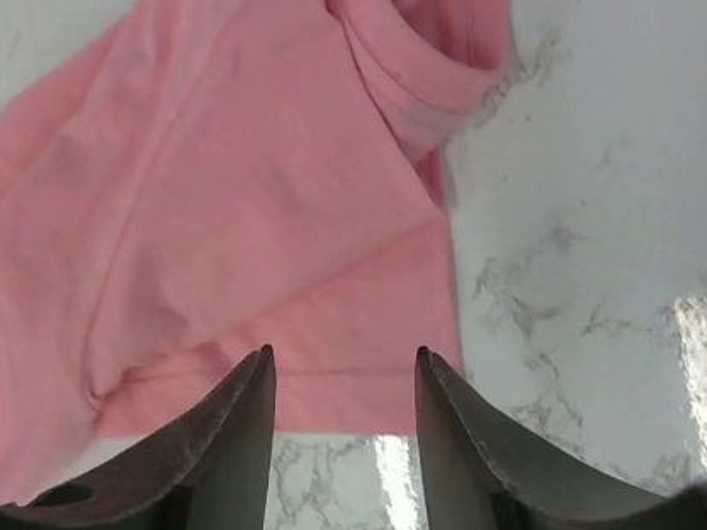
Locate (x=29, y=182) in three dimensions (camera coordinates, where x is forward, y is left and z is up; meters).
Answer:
(0.258, 0.126, 0.032)

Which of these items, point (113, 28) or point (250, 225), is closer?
point (250, 225)

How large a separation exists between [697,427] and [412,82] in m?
0.140

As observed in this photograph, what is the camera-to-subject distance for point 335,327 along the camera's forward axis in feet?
0.811

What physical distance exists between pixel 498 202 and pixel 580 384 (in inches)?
2.59

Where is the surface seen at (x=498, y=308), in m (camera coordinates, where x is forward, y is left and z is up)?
(0.226, -0.049, -0.015)

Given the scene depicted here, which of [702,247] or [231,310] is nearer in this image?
[702,247]

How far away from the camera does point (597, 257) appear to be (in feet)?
0.701

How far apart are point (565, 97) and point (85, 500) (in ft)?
0.633

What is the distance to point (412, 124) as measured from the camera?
21.8cm

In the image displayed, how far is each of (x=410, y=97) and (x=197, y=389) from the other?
0.466 feet

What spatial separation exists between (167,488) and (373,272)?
0.168 metres

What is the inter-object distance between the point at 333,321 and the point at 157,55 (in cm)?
12.4

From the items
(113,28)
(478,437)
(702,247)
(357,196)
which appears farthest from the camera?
(113,28)

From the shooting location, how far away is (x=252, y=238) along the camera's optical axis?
23.8cm

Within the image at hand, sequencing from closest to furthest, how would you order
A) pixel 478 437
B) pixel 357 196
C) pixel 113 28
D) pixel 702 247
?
1. pixel 478 437
2. pixel 702 247
3. pixel 357 196
4. pixel 113 28

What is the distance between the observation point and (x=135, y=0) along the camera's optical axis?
0.911ft

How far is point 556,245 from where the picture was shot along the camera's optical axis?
218 millimetres

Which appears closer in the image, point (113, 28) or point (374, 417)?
point (374, 417)

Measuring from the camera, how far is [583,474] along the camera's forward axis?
3.24 inches

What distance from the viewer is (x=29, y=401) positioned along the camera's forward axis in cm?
27.3

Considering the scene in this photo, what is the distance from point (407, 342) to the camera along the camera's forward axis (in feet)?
0.779

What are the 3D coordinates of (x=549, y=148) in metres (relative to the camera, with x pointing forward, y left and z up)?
(0.218, -0.064, 0.038)
